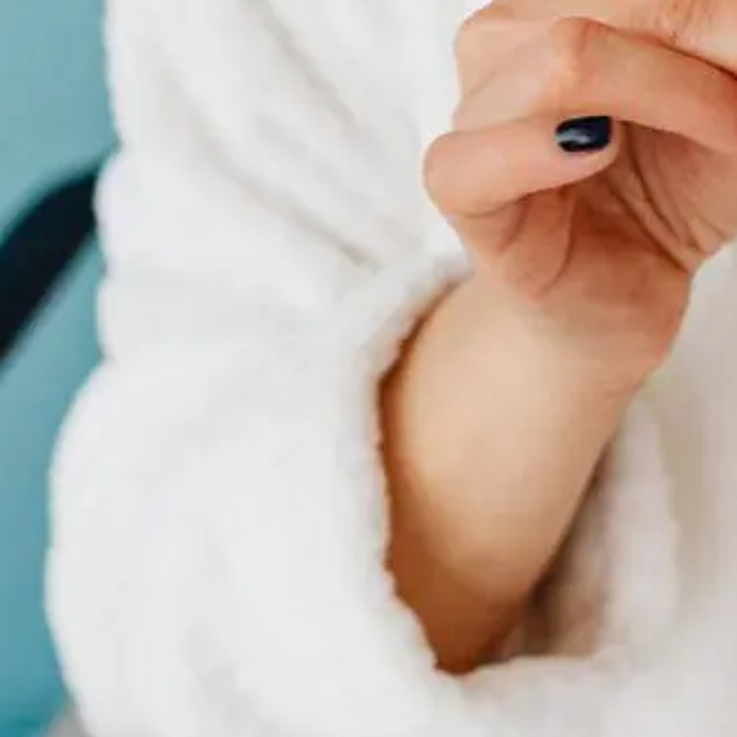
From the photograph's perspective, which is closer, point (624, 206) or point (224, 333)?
point (624, 206)

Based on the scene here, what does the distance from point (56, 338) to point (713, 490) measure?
570 millimetres

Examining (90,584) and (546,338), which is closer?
(546,338)

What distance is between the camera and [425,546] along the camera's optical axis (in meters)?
0.76

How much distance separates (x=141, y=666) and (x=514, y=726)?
154mm

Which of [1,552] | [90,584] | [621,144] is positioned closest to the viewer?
[621,144]

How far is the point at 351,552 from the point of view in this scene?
0.70 m

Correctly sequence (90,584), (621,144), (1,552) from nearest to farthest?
(621,144) < (90,584) < (1,552)

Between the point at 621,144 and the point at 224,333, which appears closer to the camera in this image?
the point at 621,144

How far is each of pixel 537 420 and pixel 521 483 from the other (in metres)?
0.03

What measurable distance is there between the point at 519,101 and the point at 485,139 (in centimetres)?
2

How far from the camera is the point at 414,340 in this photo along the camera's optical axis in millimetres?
775

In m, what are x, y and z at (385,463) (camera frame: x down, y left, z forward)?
(0.04, -0.01, 0.76)

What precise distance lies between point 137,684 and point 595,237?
25 cm

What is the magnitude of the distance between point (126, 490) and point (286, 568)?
0.11 metres

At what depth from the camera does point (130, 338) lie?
2.82 ft

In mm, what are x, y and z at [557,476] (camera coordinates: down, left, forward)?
(39, -67, 726)

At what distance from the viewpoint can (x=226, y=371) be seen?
810 millimetres

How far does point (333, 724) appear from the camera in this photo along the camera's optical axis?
0.73 meters

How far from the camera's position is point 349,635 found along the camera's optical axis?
0.71 metres

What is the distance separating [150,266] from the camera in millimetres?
861

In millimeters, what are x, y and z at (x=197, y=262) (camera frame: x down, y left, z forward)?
(-44, 71, 849)

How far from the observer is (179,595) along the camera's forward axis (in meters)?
0.77
